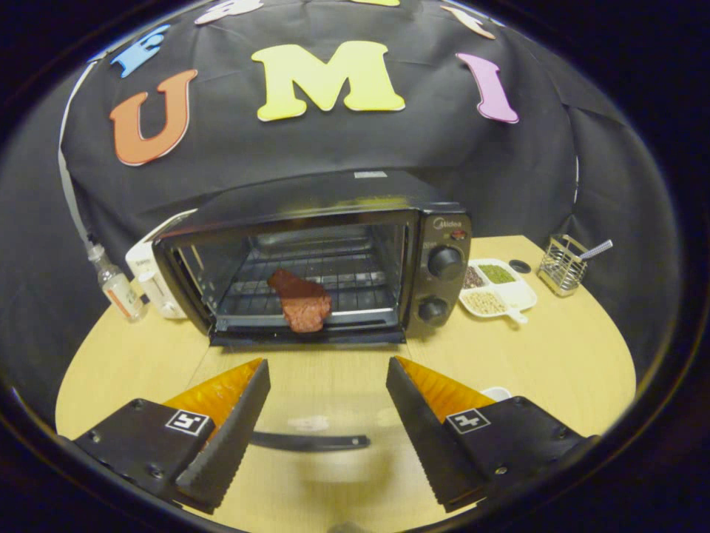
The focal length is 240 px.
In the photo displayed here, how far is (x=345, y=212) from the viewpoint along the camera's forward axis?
199 mm

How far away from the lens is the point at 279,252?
43.9 cm

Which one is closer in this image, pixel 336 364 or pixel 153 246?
pixel 153 246

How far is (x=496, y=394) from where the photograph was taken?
0.568 feet

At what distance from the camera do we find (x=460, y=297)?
0.347 meters

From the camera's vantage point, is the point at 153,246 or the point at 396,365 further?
the point at 153,246

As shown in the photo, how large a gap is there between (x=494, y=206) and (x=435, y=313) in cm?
56.4

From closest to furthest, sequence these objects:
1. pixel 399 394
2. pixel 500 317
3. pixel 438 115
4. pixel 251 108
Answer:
pixel 399 394 → pixel 500 317 → pixel 251 108 → pixel 438 115

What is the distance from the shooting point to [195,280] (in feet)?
0.787

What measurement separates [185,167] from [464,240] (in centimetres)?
63.0

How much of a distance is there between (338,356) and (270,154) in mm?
508

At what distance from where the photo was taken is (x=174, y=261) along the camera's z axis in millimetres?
208

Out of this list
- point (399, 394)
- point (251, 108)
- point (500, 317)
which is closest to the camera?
point (399, 394)

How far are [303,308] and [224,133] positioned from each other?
519 mm

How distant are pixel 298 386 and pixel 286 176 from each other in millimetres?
495

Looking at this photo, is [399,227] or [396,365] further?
[399,227]

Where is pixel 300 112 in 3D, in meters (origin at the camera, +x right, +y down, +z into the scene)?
(-0.115, -0.419, 0.437)

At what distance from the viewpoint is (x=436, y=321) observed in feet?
0.861

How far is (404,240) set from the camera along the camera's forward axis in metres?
0.232

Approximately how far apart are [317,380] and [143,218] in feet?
2.201

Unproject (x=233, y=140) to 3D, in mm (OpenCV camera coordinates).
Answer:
(-281, -352, 437)

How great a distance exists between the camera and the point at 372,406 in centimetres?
21.3

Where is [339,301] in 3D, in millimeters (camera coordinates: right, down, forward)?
(-20, 54, 314)
